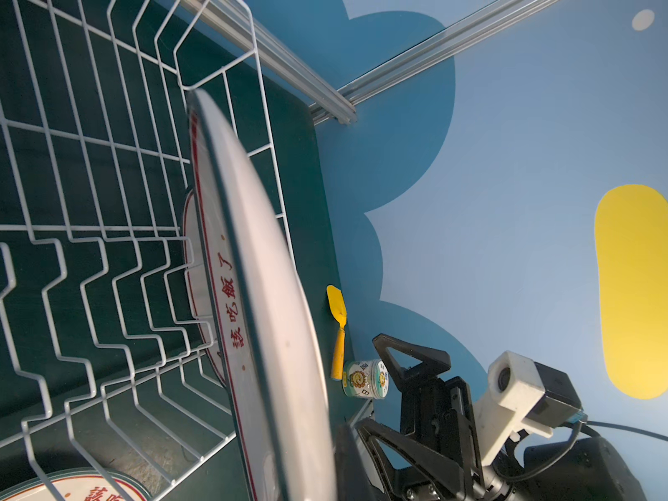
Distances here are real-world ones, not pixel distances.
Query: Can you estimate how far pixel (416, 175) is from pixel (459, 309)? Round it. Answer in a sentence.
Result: The distance is about 0.30 m.
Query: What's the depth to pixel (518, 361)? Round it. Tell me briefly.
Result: Approximately 0.22 m.
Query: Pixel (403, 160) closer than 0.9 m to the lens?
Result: yes
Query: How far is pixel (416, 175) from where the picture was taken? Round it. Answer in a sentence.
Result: It's 0.68 m away.
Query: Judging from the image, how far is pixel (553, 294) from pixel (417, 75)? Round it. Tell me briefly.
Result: About 0.51 m apart.
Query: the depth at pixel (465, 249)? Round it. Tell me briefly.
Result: Roughly 0.64 m.
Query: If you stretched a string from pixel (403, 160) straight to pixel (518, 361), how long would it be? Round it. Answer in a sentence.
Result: It's about 0.54 m.
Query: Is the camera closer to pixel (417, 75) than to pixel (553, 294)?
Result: no
